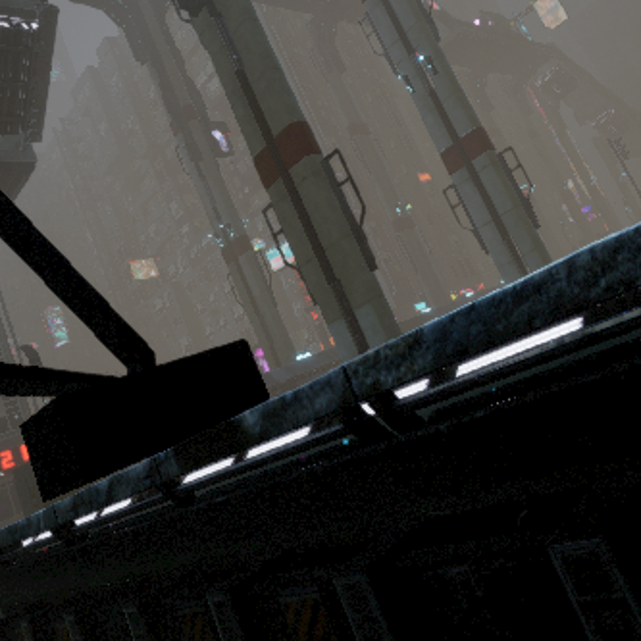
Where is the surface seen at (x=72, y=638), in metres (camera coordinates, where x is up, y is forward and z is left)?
(-2.90, 6.26, 2.30)

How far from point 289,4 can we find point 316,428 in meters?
47.4

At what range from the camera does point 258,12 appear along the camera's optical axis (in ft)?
187

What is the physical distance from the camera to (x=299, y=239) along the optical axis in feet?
57.6

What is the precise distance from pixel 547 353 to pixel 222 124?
40798mm

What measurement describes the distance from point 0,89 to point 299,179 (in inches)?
504

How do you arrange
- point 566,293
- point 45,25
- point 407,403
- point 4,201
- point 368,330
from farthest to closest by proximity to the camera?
point 45,25 > point 368,330 > point 407,403 > point 4,201 > point 566,293

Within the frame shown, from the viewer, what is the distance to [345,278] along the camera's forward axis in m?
16.7

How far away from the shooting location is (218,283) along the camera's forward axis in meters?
69.0

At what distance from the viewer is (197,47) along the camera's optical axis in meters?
65.1

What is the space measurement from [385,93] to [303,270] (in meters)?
54.7

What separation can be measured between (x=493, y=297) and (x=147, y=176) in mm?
81213

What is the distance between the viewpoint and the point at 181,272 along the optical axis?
74.9 m

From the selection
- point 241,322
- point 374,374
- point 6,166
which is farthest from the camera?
point 241,322

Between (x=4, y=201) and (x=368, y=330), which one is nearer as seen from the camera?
(x=4, y=201)

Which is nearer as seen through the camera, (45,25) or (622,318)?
(622,318)

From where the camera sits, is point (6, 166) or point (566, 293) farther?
point (6, 166)

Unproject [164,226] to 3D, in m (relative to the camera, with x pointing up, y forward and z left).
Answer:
(11.95, 75.22, 18.98)

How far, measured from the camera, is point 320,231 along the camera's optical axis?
666 inches

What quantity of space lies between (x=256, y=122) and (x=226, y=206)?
743 inches

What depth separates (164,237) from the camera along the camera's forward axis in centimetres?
7571

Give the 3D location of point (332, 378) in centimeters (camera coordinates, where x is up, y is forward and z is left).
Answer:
(-16, 190, -4)

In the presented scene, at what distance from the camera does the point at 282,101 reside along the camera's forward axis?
55.4ft
